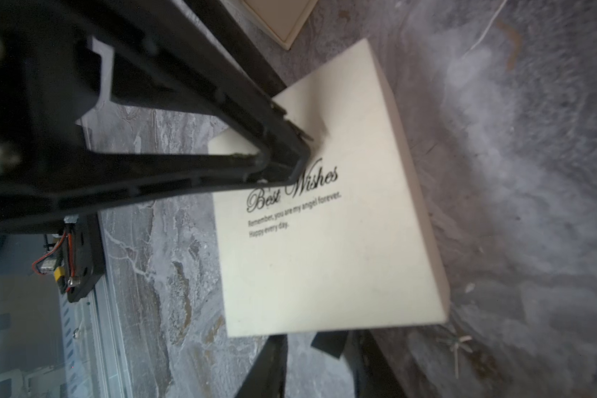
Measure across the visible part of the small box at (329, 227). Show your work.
Real size ≈ 8.0 cm
Edges: (313, 72), (340, 329)
Size in pixels = √((340 - 313)² + (329 - 72)²) = 258 px
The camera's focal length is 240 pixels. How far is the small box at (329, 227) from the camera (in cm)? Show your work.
Distance = focal length · real size / size in pixels = 240 · 8.0 / 258 = 7.4 cm
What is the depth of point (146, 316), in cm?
18.9
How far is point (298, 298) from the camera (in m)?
0.079
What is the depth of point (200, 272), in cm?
16.1
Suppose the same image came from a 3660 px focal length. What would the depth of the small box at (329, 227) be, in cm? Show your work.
Distance = focal length · real size / size in pixels = 3660 · 8.0 / 258 = 113.5 cm
